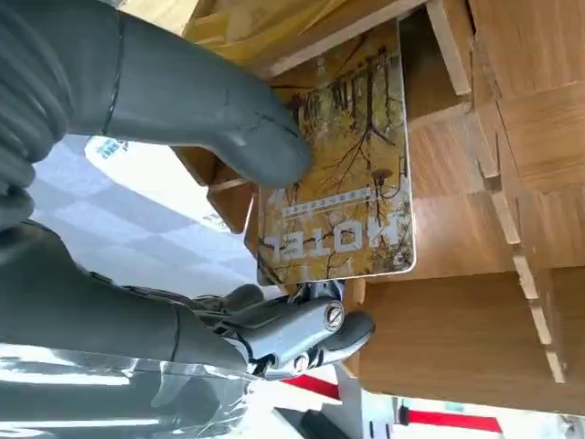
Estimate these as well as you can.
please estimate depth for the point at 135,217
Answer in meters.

2.406 m

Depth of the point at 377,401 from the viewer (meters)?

1.298 m

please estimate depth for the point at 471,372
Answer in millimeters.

188 mm

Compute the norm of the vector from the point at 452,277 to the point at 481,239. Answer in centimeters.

3.6 cm

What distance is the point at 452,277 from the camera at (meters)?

0.215 m

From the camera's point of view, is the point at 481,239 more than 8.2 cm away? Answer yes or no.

Yes

